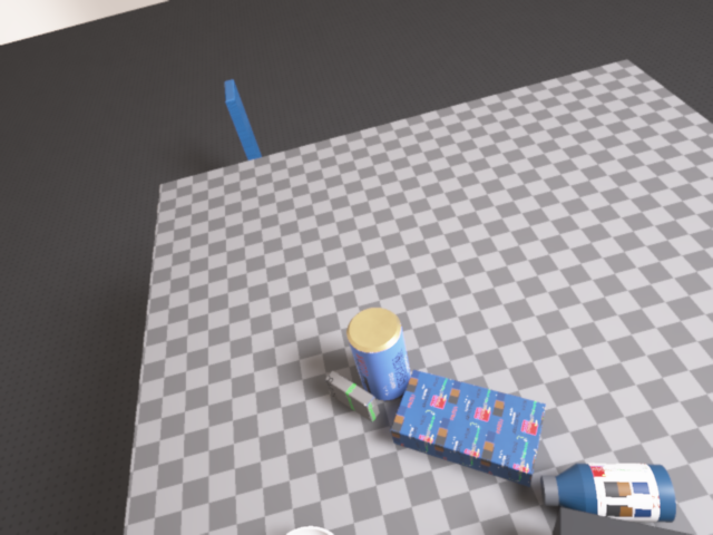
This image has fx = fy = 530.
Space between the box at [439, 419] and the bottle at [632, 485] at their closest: 9 millimetres
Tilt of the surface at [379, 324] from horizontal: 0 deg
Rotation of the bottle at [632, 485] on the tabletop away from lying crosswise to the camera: 5 deg
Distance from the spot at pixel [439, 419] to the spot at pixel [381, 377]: 85 millimetres
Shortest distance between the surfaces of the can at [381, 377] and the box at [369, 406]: 11 millimetres
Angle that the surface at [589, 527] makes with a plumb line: 90 deg
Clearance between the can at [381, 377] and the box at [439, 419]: 7 millimetres
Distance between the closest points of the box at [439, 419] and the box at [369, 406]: 32 millimetres
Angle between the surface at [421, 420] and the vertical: 90 deg
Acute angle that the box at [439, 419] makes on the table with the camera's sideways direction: 23 deg
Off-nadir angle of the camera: 44 deg
